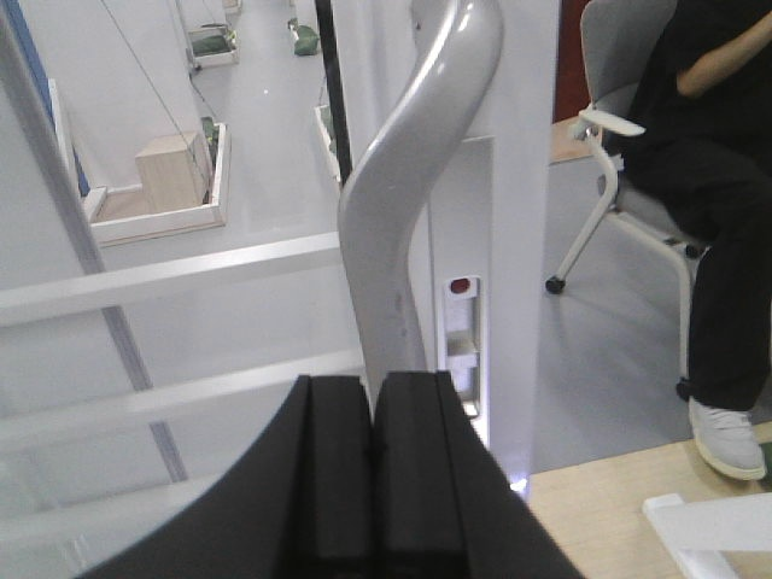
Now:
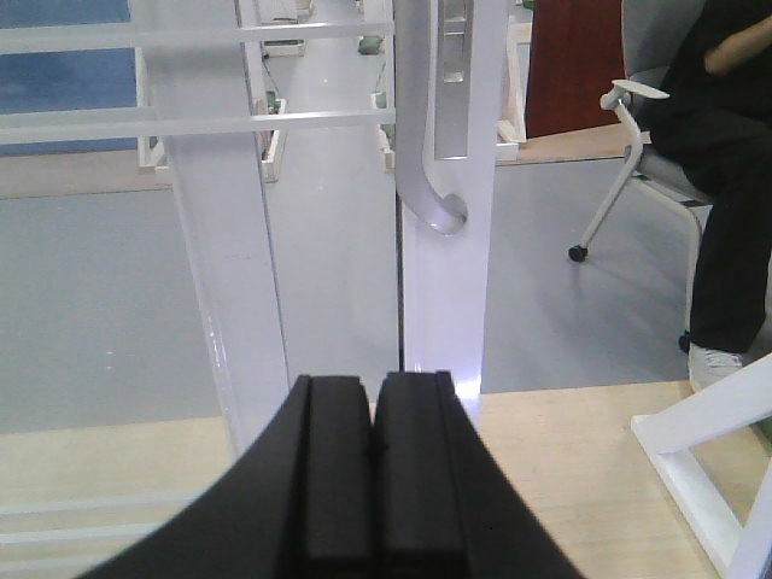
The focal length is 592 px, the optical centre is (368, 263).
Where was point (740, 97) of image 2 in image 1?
[719, 122]
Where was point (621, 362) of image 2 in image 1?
[620, 422]
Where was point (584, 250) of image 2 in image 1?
[562, 282]
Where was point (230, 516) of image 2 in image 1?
on the gripper
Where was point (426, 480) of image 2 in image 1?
on the gripper
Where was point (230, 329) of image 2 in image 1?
out of view
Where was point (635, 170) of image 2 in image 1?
[611, 204]
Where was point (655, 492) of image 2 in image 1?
out of view
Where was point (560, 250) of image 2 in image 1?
[536, 281]
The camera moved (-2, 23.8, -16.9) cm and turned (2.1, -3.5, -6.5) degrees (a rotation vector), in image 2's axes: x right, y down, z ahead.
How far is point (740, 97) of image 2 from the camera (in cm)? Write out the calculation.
In image 1: (719, 122)
Lens distortion: small
With the camera's turn undone = (719, 122) rotated by (-2.1, 3.5, 6.5) degrees = (780, 183)
Parallax in y = 183 - 97 = 86 px
Pixels from centre = 183 - 263 = -80 px
Depth = (focal length * move down - pixels from centre * move ahead) / parallax = (592 * 23.8 - (-80) * (-16.9)) / 86 = (14089.6 - 1352) / 86 = 12737.6 / 86 = 148.1 cm
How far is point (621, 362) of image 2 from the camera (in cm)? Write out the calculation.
In image 1: (620, 422)
Lens distortion: small
With the camera's turn undone = (620, 422) rotated by (-2.1, 3.5, 6.5) degrees = (645, 481)
Parallax in y = 481 - 362 = 119 px
Pixels from centre = 481 - 263 = 218 px
Depth = (focal length * move down - pixels from centre * move ahead) / parallax = (592 * 23.8 - 218 * (-16.9)) / 119 = (14089.6 - (-3684.2)) / 119 = 17773.8 / 119 = 149.4 cm
